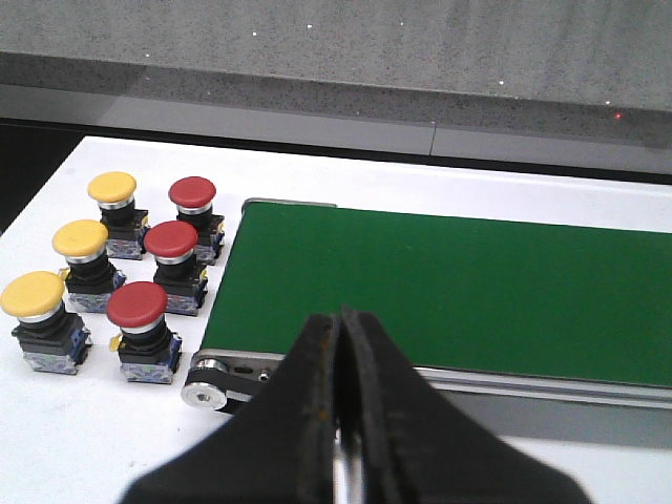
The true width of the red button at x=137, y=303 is 37 mm.
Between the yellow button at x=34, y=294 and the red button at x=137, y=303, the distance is 67 mm.
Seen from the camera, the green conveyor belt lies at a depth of 366 mm.
